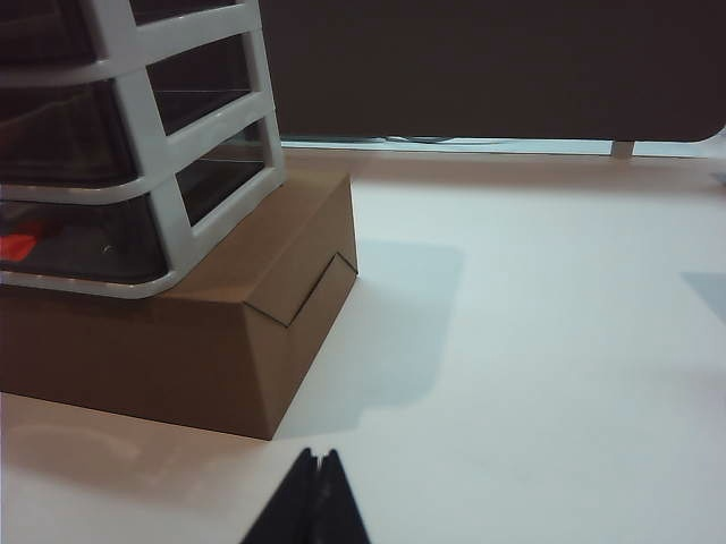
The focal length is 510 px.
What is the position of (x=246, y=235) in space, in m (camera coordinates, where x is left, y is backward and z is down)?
(0.071, -0.296, -0.020)

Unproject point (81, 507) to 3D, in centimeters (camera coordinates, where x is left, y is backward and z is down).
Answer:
(14.2, -25.4, 11.6)

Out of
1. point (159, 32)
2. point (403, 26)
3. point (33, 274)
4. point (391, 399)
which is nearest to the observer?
point (159, 32)

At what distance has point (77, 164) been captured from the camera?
0.740 feet

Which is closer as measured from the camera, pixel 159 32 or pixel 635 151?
pixel 159 32

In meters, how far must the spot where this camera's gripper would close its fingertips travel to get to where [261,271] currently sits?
0.176

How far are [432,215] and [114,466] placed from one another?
1.133ft

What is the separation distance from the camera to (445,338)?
0.348 m

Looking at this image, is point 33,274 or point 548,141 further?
point 548,141

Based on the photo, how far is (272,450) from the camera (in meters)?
0.277

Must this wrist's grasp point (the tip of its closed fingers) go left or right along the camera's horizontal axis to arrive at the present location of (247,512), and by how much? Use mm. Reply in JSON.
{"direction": "left", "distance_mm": 49}

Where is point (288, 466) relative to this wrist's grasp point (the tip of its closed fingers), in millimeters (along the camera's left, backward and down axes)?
(33, -172, 64)

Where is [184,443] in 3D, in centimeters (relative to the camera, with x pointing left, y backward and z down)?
(10.2, -28.4, 9.5)

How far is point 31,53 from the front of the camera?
0.661 ft

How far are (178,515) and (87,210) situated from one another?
0.490 feet

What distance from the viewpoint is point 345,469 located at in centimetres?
26.3

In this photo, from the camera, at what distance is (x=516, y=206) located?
20.34 inches

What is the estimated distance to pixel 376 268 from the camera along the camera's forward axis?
1.412ft

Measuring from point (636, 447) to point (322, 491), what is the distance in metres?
0.231

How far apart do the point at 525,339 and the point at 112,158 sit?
0.262 m

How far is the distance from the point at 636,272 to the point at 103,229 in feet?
1.211

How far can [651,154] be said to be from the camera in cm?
61.6

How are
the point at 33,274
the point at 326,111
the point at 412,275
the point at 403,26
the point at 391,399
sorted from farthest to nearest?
the point at 326,111 → the point at 403,26 → the point at 412,275 → the point at 391,399 → the point at 33,274

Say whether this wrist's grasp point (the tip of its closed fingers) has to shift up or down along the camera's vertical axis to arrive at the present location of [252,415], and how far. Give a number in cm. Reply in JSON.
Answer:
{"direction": "down", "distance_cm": 4.0}

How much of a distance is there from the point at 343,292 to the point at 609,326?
0.186 m

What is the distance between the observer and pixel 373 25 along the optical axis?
1.995 ft

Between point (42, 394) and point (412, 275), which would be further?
point (412, 275)
